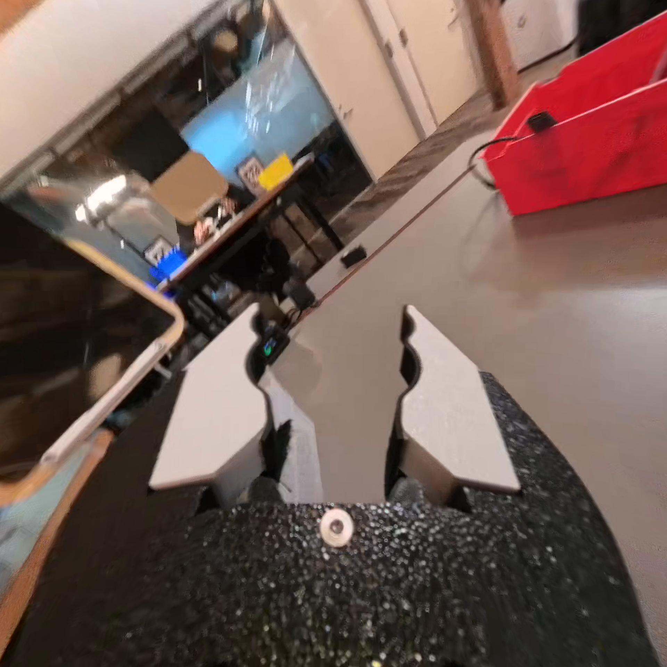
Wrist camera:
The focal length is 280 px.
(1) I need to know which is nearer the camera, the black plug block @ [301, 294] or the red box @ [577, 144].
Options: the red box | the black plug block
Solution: the red box
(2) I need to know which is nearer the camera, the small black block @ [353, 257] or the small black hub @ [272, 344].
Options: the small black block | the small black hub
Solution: the small black hub
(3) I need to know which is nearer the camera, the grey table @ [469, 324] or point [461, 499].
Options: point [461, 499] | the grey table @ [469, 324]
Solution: point [461, 499]
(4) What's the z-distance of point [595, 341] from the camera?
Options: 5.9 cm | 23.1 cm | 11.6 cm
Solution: 23.1 cm
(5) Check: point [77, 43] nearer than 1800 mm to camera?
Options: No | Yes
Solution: No
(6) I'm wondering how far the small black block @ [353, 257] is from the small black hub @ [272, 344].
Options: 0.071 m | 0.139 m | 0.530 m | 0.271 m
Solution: 0.271 m
